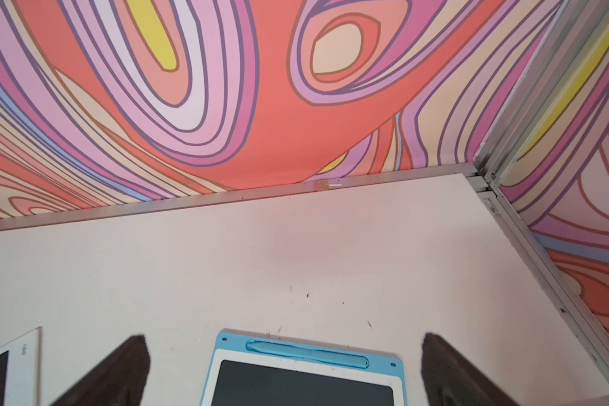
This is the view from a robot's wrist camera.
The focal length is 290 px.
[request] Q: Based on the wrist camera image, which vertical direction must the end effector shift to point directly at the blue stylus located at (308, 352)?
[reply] down
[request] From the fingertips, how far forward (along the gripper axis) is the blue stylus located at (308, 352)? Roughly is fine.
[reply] 13 centimeters
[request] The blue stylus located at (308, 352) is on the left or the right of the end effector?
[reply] right
